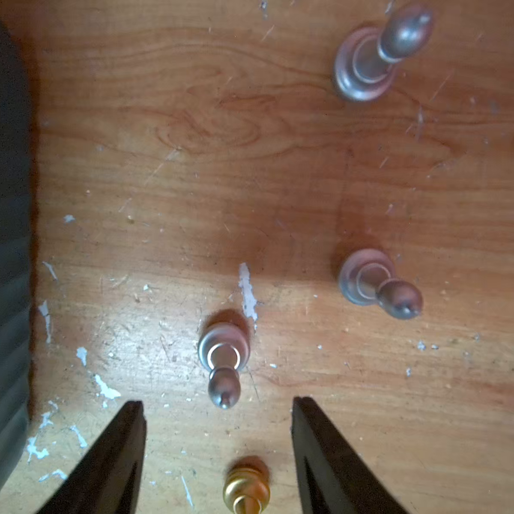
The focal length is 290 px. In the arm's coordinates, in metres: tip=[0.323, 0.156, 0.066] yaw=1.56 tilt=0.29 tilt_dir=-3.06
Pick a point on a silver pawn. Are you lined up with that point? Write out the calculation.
Silver pawn: at (222, 356)
Where the gripper would land: (221, 380)
Error right in the image ≈ 0.000 m
Error up in the image ≈ -0.001 m
Image right, in the arm's axes = (cos(yaw), sin(yaw)) = (cos(1.56), sin(1.56)) = (0.011, 1.000)
Image up, in the arm's axes = (-sin(yaw), cos(yaw)) = (-1.000, 0.011)
Move = error right * image right + error up * image up = 0.000 * (0.011, 1.000) + (-0.001) * (-1.000, 0.011) = (0.001, 0.000) m
New position = tip + move = (0.323, 0.156) + (0.001, 0.000) = (0.324, 0.156) m
Length of the move = sqrt(0.001^2 + 0.000^2) = 0.001 m
Lined up (within 0.02 m)? 0.001 < 0.02, so yes
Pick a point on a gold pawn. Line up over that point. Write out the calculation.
Gold pawn: at (245, 490)
Where the gripper would land: (221, 380)
Error right in the image ≈ 0.014 m
Error up in the image ≈ -0.080 m
Image right, in the arm's axes = (cos(yaw), sin(yaw)) = (cos(1.56), sin(1.56)) = (0.011, 1.000)
Image up, in the arm's axes = (-sin(yaw), cos(yaw)) = (-1.000, 0.011)
Move = error right * image right + error up * image up = 0.014 * (0.011, 1.000) + (-0.080) * (-1.000, 0.011) = (0.080, 0.013) m
New position = tip + move = (0.323, 0.156) + (0.080, 0.013) = (0.403, 0.169) m
Length of the move = sqrt(0.080^2 + 0.013^2) = 0.081 m
Lined up before moving (within 0.02 m)? 0.081 >= 0.02, so no
